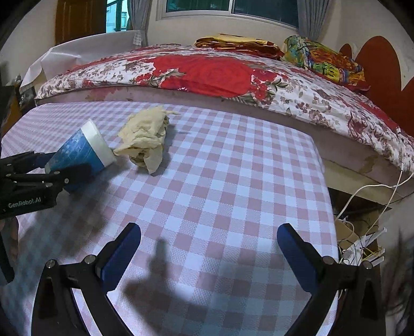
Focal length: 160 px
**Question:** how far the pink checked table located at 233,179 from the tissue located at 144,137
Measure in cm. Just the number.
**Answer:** 10.9

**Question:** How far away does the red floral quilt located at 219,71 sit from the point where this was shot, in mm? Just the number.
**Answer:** 317

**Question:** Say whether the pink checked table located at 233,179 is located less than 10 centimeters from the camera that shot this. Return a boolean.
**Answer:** false

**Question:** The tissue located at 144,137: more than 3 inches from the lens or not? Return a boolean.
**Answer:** true

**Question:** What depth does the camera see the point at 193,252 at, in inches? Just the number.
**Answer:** 4.9

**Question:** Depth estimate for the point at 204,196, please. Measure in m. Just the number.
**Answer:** 0.169

